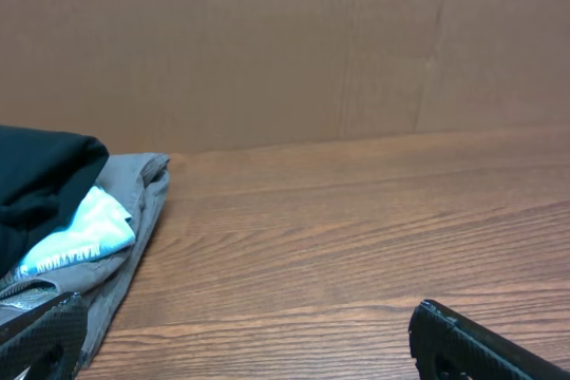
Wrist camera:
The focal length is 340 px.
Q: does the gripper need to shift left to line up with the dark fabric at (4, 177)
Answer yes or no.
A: Yes.
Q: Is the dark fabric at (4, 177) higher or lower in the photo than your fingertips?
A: Higher.
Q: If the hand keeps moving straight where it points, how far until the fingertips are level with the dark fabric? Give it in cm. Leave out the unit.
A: 18.8
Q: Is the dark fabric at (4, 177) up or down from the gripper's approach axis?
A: down
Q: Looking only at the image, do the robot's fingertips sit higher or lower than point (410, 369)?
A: Higher.
